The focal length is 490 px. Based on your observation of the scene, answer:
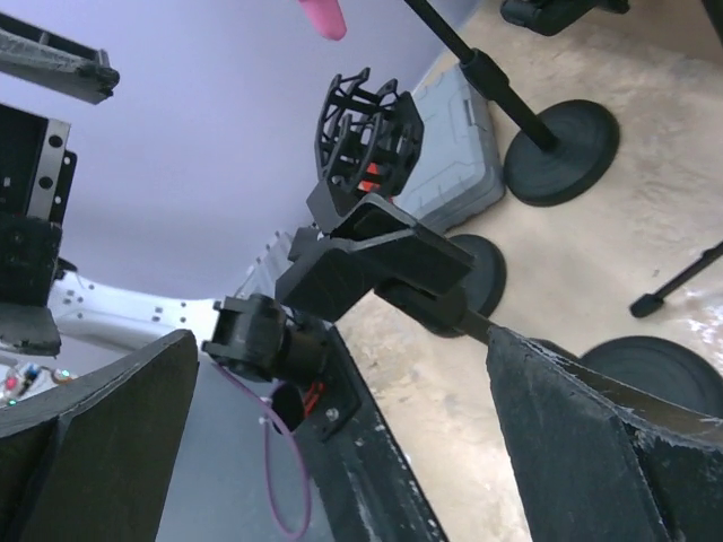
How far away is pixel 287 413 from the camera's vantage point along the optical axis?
0.615 m

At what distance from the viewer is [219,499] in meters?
0.660

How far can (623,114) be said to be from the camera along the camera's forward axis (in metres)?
0.448

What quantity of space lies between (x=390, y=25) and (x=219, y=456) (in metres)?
0.677

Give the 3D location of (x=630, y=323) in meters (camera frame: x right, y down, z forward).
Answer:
(0.200, 0.039, 0.370)

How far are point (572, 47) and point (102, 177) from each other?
0.623 metres

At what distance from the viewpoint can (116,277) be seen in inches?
30.87

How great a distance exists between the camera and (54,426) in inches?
2.90

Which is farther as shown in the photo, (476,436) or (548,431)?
(476,436)

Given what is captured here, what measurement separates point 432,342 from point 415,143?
0.235m

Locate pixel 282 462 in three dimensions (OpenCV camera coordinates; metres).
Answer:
(-0.097, 0.236, 0.597)

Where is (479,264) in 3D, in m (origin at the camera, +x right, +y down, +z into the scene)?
(0.114, -0.006, 0.483)

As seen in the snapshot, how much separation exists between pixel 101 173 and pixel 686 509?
764mm

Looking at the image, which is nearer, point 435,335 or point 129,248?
point 435,335

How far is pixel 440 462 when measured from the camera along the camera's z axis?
44.2 cm

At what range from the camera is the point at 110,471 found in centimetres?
8.8

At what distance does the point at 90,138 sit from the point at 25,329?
1.902ft

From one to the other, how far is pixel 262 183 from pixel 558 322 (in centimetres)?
52.1

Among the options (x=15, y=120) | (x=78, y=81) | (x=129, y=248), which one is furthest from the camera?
(x=129, y=248)

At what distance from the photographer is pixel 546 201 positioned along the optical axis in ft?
1.513

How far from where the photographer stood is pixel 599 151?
17.04 inches

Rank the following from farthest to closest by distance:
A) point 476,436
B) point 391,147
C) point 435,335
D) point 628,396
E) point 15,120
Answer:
point 435,335 > point 476,436 > point 391,147 > point 15,120 > point 628,396

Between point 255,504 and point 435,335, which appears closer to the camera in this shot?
point 435,335
